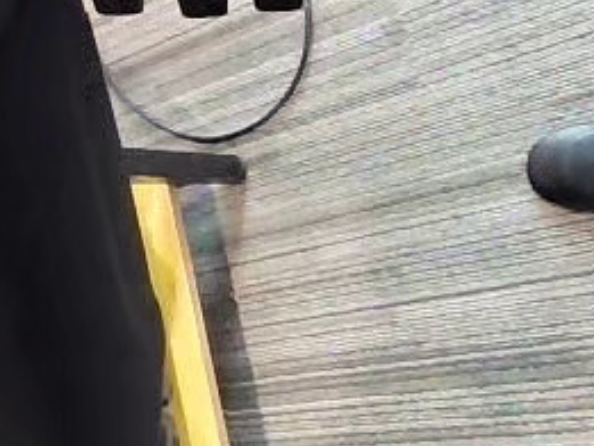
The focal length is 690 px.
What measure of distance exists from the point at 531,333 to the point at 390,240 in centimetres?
12.8

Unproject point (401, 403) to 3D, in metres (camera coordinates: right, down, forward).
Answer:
(0.087, 0.150, 0.638)

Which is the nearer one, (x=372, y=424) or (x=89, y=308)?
(x=89, y=308)

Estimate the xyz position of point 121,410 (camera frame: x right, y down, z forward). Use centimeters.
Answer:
(-1.7, 1.8, 7.0)

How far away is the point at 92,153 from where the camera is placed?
6.1cm

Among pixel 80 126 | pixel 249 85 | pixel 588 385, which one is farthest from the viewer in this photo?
pixel 249 85

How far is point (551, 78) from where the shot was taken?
0.569 metres

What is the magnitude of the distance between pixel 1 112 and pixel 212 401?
1.899 feet

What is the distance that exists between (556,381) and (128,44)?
0.513 metres

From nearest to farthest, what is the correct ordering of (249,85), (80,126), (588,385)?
1. (80,126)
2. (588,385)
3. (249,85)

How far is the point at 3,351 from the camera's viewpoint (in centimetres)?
5.6

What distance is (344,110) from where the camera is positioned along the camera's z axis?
2.093 ft

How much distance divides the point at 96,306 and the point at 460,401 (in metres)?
0.591

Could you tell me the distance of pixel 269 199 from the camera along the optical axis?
0.673m

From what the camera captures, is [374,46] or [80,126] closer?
[80,126]

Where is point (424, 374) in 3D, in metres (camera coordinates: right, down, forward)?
(0.105, 0.123, 0.628)

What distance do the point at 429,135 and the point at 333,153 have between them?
88 millimetres

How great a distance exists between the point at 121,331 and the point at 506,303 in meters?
0.563

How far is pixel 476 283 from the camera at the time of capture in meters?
0.605

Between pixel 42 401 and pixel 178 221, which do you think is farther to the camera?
pixel 178 221

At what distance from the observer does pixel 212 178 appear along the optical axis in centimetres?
64.1

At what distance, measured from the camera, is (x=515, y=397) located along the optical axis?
602 mm

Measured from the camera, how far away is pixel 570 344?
583 mm
